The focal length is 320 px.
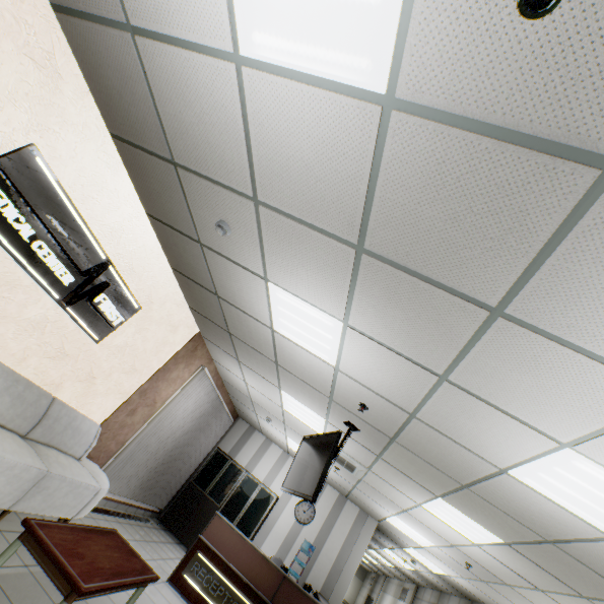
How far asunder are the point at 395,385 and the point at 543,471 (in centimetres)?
146

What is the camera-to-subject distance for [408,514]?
256 inches

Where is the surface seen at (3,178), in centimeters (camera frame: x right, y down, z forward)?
(-258, -108, 288)

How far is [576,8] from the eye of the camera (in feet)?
3.47

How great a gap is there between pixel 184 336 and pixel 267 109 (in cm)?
495

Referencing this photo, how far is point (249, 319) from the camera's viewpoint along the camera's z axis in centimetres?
458

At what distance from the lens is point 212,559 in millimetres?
5738

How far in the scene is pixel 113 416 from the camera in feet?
18.2

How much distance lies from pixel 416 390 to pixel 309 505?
7.56 metres

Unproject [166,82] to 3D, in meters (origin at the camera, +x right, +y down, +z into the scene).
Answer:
(-1.00, -1.64, 2.44)

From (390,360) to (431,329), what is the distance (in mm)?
758

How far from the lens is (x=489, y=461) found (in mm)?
3322

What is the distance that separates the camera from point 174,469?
26.7 feet

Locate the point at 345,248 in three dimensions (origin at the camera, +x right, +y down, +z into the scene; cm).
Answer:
(34, -42, 248)

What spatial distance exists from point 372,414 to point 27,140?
15.3 feet

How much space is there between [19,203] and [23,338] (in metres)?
1.57

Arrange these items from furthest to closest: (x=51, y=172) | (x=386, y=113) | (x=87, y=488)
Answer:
(x=87, y=488), (x=51, y=172), (x=386, y=113)

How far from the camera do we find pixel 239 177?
2.67m

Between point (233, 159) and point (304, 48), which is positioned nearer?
point (304, 48)

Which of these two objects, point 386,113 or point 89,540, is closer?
point 386,113

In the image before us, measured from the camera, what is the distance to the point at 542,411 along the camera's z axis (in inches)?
94.5

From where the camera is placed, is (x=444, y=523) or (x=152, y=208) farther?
(x=444, y=523)

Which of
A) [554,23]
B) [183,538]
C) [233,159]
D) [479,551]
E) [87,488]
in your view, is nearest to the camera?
[554,23]
